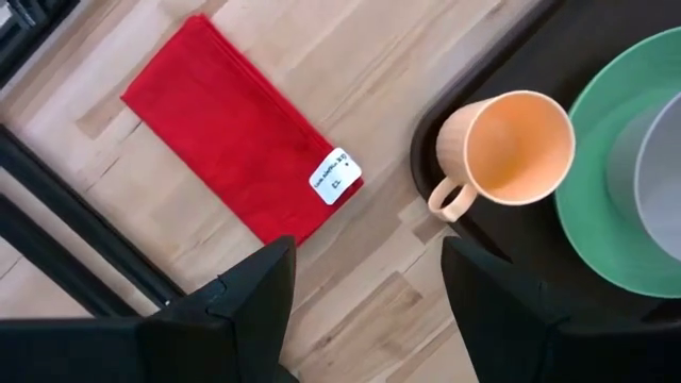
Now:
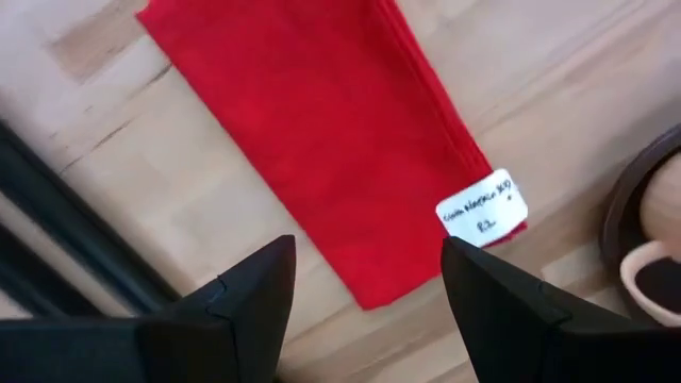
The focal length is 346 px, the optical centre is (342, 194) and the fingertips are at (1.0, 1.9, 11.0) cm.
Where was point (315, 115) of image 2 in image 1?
[223, 134]
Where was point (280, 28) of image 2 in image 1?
[196, 90]
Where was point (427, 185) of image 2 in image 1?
[298, 166]
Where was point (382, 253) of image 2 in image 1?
[281, 215]
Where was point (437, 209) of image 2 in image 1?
[310, 181]
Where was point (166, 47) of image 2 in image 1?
[138, 111]
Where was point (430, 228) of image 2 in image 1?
[307, 193]
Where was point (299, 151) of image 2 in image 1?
[218, 157]
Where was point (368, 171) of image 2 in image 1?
[261, 163]
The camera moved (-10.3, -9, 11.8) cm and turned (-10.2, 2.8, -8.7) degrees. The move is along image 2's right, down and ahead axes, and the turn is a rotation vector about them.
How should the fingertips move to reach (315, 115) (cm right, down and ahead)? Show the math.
Match in image 1: (223, 134)
Lens distortion: small
With the camera's turn undone = (223, 134) rotated by (10.2, -2.8, 8.7) degrees = (213, 46)
Disparity in x = 213 - 315 = -102 px
Pixels from centre = 213 - 342 = -129 px
Depth = (focal length · move right - pixels from centre · move ahead) / disparity = (346 · (-10.3) - (-129) · 11.8) / (-102) = (-3563.8 - (-1522.2)) / (-102) = -2041.6 / (-102) = 20.0 cm
Right of the camera = (x - centre x) · depth / focal length = (315 - 342) · 20.0 / 346 = -1.6 cm
Down from the camera = (y - centre y) · depth / focal length = (115 - 194) · 20.0 / 346 = -4.6 cm
From the fingertips = (right, down, depth) - fingertips = (-1.6, -4.6, 20.0) - (1.0, 1.9, 11.0) = (-2.6, -6.5, 9.0) cm
Would the fingertips close on that exact spot? no
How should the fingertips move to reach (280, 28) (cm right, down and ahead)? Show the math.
Match in image 1: (196, 90)
Lens distortion: small
With the camera's turn undone = (196, 90) rotated by (10.2, -2.8, 8.7) degrees = (187, -10)
Disparity in x = 187 - 280 = -93 px
Pixels from centre = 187 - 342 = -155 px
Depth = (focal length · move right - pixels from centre · move ahead) / disparity = (346 · (-10.3) - (-155) · 11.8) / (-93) = (-3563.8 - (-1829)) / (-93) = -1734.8 / (-93) = 18.7 cm
Right of the camera = (x - centre x) · depth / focal length = (280 - 342) · 18.7 / 346 = -3.4 cm
Down from the camera = (y - centre y) · depth / focal length = (28 - 194) · 18.7 / 346 = -9.0 cm
From the fingertips = (right, down, depth) - fingertips = (-3.4, -9.0, 18.7) - (1.0, 1.9, 11.0) = (-4.4, -10.9, 7.7) cm
Would the fingertips close on that exact spot? no
